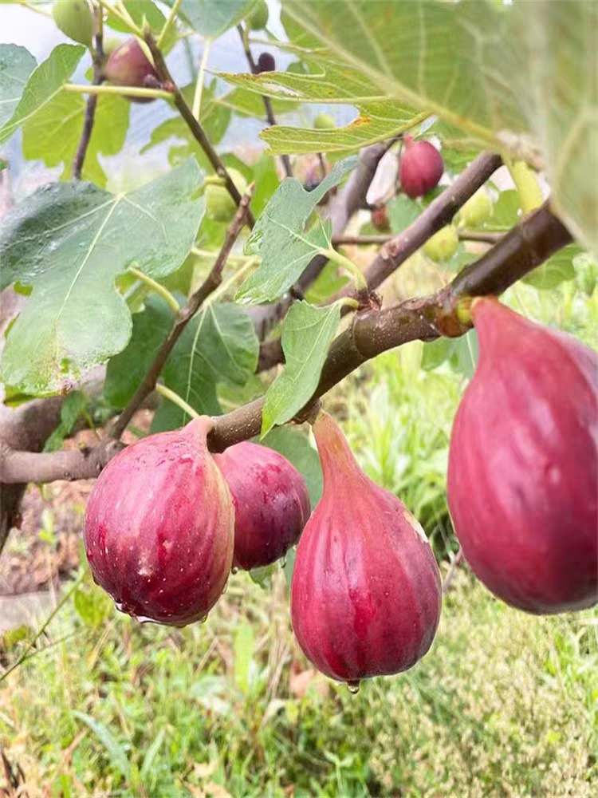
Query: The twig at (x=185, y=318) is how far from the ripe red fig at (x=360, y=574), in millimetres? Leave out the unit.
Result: 196
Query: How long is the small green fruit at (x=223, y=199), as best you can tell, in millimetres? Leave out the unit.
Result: 31
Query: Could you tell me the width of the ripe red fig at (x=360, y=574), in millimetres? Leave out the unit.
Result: 49
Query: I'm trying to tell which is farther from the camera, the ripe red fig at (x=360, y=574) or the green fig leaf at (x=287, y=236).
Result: green fig leaf
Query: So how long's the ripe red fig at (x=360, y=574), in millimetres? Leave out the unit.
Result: 88
